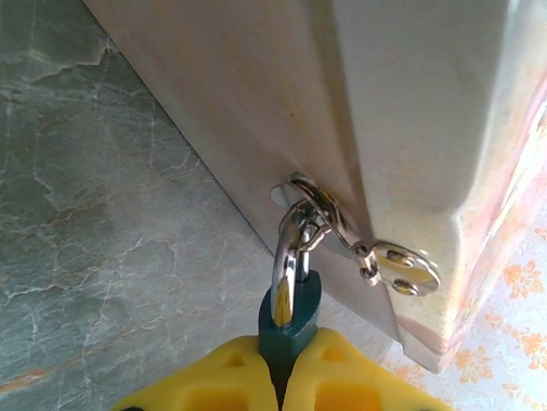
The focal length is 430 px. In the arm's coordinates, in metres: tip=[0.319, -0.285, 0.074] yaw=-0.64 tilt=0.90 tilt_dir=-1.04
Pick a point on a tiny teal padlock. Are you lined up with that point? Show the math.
Tiny teal padlock: pixel (289, 324)
Going straight down, the gripper lands at: (117, 231)
Offset right in the image ≈ 0.000 m
Offset up in the image ≈ 0.018 m (as if seen from straight overhead; perspective puts the point's pixel below the landing spot)
Image right, in the arm's axes = (cos(yaw), sin(yaw)) = (cos(-0.64), sin(-0.64)) = (0.802, -0.597)
Image up, in the arm's axes = (-sin(yaw), cos(yaw)) = (0.597, 0.802)
Move = offset right × image right + offset up × image up = 0.000 × (0.802, -0.597) + 0.018 × (0.597, 0.802) = (0.011, 0.014) m
Goal = tip + move = (0.319, -0.285) + (0.011, 0.014) = (0.330, -0.271) m
Distance to move = √(0.011² + 0.014²) = 0.018 m
Lined up (within 0.02 m)? 0.018 < 0.02, so yes
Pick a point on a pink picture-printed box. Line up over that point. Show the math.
Pink picture-printed box: pixel (430, 94)
Going straight down, the gripper lands at: (117, 231)
Offset right in the image ≈ 0.012 m
Offset up in the image ≈ 0.065 m
Image right, in the arm's axes = (cos(yaw), sin(yaw)) = (cos(-0.64), sin(-0.64)) = (0.802, -0.597)
Image up, in the arm's axes = (-sin(yaw), cos(yaw)) = (0.597, 0.802)
Move = offset right × image right + offset up × image up = 0.012 × (0.802, -0.597) + 0.065 × (0.597, 0.802) = (0.048, 0.045) m
Goal = tip + move = (0.319, -0.285) + (0.048, 0.045) = (0.367, -0.240) m
Distance to move = √(0.048² + 0.045²) = 0.066 m
Already lined up (within 0.02 m)? 0.066 ≥ 0.02, so no
